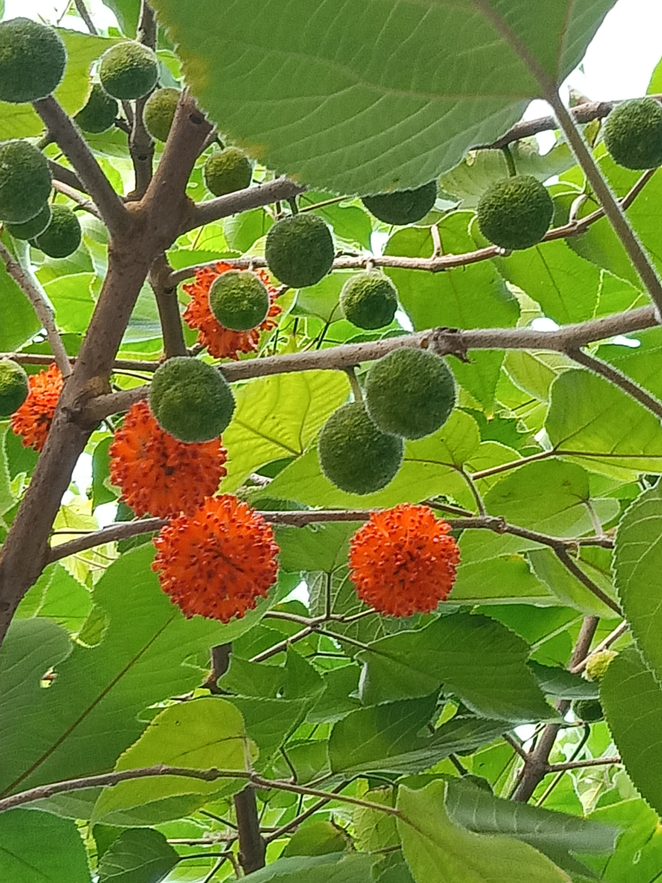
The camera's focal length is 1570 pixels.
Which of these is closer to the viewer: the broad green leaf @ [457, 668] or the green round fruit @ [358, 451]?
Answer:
That would be the green round fruit.
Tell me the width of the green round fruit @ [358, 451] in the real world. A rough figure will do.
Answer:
About 2 centimeters, judging by the image.
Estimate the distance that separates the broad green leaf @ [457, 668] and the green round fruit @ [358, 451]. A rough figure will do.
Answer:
Around 10 centimeters.
